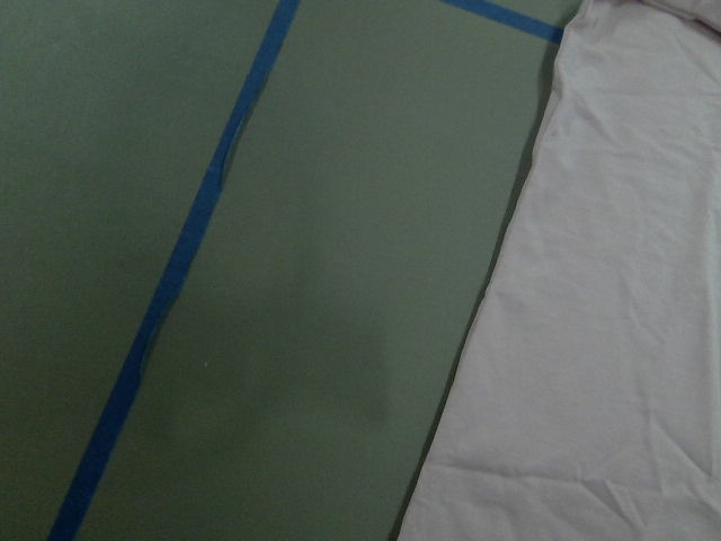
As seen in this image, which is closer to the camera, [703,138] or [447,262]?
[447,262]

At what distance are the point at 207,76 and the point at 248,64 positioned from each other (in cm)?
2.0

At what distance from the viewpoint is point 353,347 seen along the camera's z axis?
0.235 metres

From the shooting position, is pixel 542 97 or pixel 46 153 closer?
pixel 46 153

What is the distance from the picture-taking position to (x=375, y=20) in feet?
0.889

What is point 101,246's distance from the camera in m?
0.231

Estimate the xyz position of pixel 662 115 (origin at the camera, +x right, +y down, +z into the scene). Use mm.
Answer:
(161, -84, 279)

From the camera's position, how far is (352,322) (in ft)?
0.779

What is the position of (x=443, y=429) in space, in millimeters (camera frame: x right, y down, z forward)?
(36, 69, 232)

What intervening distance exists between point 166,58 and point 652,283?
26.2 centimetres

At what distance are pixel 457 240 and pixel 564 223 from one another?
5.6cm

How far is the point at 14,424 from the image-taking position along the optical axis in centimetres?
21.3

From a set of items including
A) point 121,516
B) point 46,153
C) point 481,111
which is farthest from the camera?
point 481,111

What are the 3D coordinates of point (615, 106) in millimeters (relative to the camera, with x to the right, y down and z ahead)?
(134, -88, 276)

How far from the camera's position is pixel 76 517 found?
20.8 cm

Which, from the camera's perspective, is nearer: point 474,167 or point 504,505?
point 504,505

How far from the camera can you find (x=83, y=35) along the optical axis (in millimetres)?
250

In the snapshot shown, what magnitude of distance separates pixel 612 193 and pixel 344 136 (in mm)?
139

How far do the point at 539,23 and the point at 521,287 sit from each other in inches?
5.81

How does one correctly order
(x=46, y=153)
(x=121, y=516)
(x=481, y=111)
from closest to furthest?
(x=121, y=516), (x=46, y=153), (x=481, y=111)

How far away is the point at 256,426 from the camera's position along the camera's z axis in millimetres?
223

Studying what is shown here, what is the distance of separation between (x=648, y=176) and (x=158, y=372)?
0.843ft

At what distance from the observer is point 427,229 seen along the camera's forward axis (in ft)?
0.823
